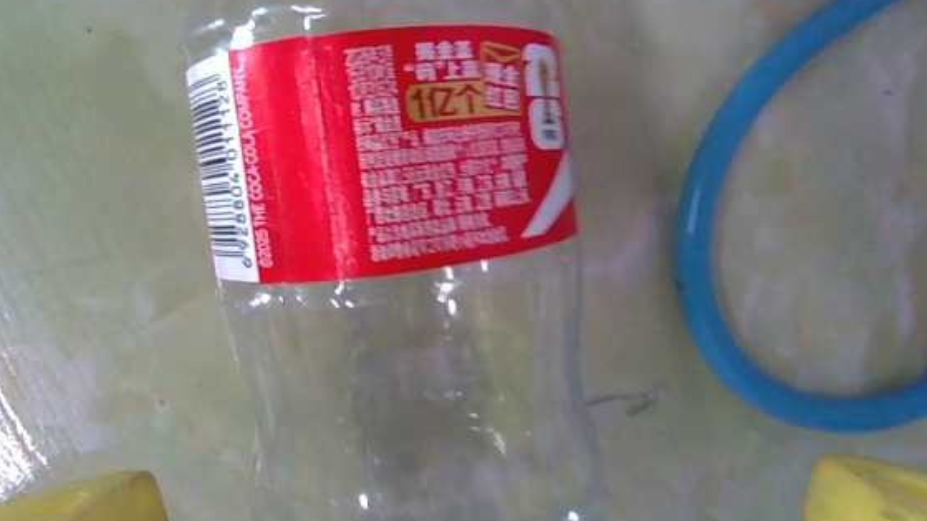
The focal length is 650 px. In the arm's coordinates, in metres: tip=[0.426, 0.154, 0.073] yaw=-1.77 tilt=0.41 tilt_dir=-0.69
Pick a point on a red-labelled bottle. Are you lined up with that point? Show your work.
Red-labelled bottle: pixel (393, 325)
Going straight down, the gripper lands at: (483, 494)
Offset right in the picture ~ -0.012 m
Offset up in the picture ~ 0.026 m
Picture right, in the arm's axes = (cos(yaw), sin(yaw)) = (cos(-1.77), sin(-1.77)) = (-0.198, -0.980)
Picture up, in the arm's axes = (-sin(yaw), cos(yaw)) = (0.980, -0.198)
Move = offset right * picture right + offset up * picture up = -0.012 * (-0.198, -0.980) + 0.026 * (0.980, -0.198) = (0.028, 0.007) m
Target = tip + move = (0.426, 0.154) + (0.028, 0.007) = (0.454, 0.161) m
Length of the move = sqrt(0.028**2 + 0.007**2) = 0.029 m
Lined up (within 0.02 m)? 0.029 >= 0.02, so no
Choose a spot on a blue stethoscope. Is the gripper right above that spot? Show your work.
Blue stethoscope: pixel (755, 382)
Going straight down, the gripper lands at: (483, 494)
Offset right in the picture ~ 0.081 m
Offset up in the picture ~ -0.005 m (as if seen from straight overhead; perspective puts the point's pixel above the landing spot)
Picture right, in the arm's axes = (cos(yaw), sin(yaw)) = (cos(-1.77), sin(-1.77)) = (-0.198, -0.980)
Picture up, in the arm's axes = (-sin(yaw), cos(yaw)) = (0.980, -0.198)
Move = offset right * picture right + offset up * picture up = 0.081 * (-0.198, -0.980) + (-0.005) * (0.980, -0.198) = (-0.021, -0.078) m
Target = tip + move = (0.426, 0.154) + (-0.021, -0.078) = (0.405, 0.076) m
Length of the move = sqrt((-0.021)**2 + (-0.078)**2) = 0.081 m
Lined up (within 0.02 m)? 0.081 >= 0.02, so no
